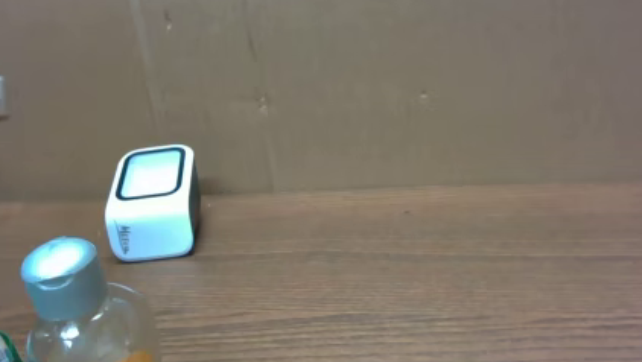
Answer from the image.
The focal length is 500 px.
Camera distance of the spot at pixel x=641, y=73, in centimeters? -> 54.4 centimeters
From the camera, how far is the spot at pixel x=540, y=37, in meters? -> 0.543 meters
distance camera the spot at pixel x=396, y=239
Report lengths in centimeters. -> 50.9 centimeters
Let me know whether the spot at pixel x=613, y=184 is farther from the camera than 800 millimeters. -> no
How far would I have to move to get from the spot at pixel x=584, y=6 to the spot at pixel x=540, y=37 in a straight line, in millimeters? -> 47 millimeters
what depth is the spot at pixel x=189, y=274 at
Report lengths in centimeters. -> 48.0 centimeters
